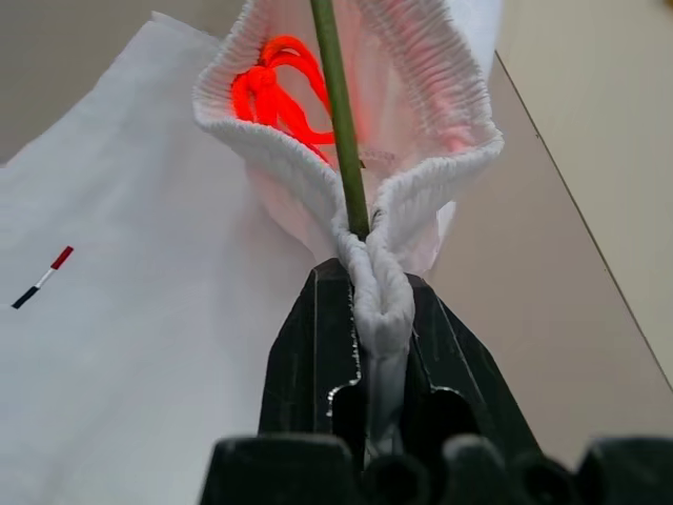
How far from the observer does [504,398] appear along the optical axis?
0.059 meters

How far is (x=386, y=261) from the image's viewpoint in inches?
2.85

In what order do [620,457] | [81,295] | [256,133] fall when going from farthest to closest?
[81,295] → [256,133] → [620,457]

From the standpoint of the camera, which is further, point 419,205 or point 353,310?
point 419,205

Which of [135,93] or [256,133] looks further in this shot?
[135,93]

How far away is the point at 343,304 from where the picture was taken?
0.218ft

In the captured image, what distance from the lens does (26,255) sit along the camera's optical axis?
206 millimetres

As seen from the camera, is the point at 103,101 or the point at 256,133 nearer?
the point at 256,133

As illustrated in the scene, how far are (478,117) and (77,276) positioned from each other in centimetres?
20.0

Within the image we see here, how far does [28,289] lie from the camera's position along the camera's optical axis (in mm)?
199

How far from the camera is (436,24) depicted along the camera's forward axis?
10.6cm

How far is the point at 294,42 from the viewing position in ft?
0.422

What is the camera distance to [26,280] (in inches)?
7.91

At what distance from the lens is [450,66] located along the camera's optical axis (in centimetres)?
10.9

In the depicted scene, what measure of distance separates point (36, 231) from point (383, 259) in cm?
21.3

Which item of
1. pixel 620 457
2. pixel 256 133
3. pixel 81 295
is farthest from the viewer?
pixel 81 295

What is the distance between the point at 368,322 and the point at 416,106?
0.078m

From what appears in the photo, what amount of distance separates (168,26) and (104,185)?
13.0 centimetres

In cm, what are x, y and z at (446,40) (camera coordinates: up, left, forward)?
(5.5, -3.0, 10.7)

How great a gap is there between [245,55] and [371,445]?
0.111 meters

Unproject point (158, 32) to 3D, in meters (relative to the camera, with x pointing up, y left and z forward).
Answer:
(0.149, 0.117, 0.280)

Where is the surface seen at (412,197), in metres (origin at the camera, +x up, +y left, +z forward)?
(0.012, -0.018, 0.092)
